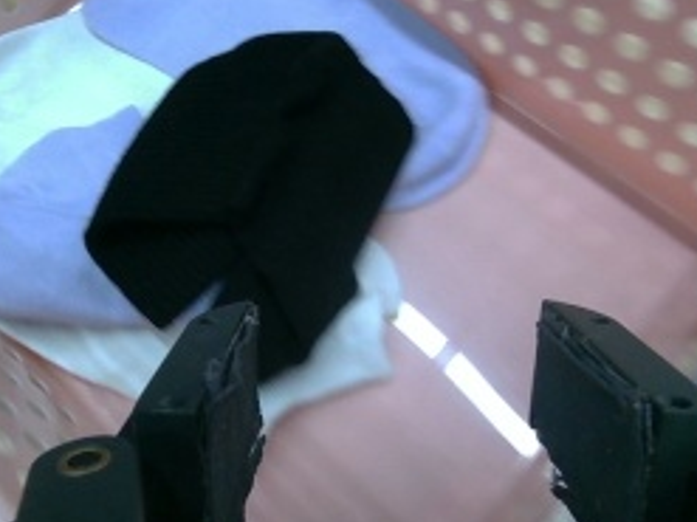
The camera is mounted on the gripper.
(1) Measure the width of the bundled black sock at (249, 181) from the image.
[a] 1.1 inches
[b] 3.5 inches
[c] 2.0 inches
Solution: b
